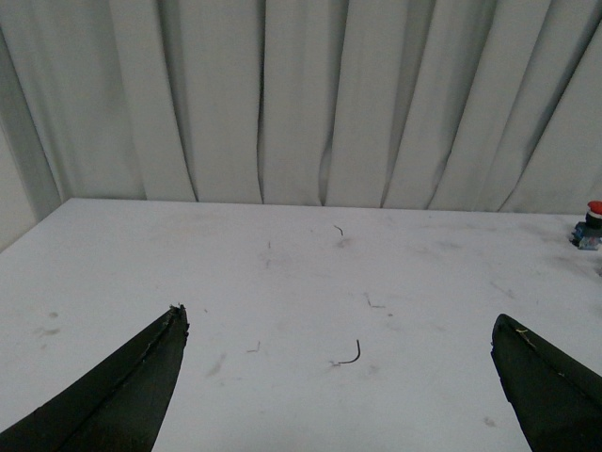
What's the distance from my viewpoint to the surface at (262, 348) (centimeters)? 42 cm.
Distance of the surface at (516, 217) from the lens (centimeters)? 70 cm.
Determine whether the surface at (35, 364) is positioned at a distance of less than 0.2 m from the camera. No.
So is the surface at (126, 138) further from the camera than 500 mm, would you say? Yes.
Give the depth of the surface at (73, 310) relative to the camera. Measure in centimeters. 46 cm.
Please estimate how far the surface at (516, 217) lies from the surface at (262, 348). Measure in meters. 0.56 m.
